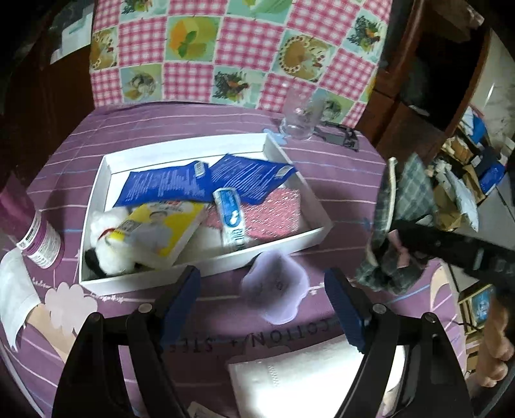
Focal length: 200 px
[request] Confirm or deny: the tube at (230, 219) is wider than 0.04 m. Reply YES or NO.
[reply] NO
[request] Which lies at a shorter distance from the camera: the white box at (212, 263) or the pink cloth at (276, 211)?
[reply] the white box
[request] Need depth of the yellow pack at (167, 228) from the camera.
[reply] 15.8 cm
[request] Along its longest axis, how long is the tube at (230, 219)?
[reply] 6.2 cm
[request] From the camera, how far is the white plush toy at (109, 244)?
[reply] 13.3 cm
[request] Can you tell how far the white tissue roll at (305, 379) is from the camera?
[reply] 9.6 cm
